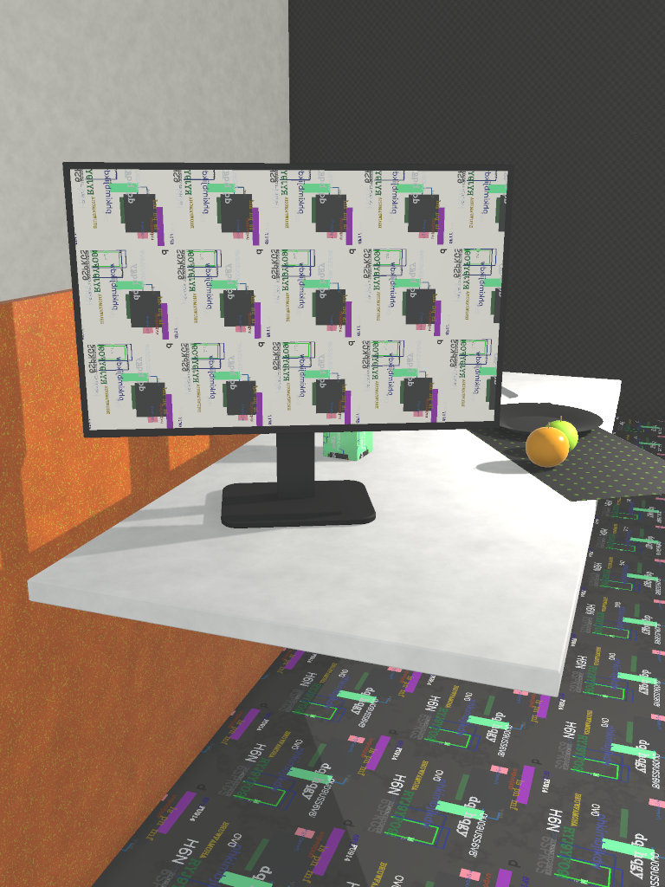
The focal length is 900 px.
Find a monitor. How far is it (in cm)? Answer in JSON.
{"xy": [288, 309], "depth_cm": 124.4}
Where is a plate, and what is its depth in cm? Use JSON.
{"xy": [544, 413], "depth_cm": 183.4}
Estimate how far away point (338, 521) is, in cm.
125.3
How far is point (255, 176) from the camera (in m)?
1.191
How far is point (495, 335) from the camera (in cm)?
128.4
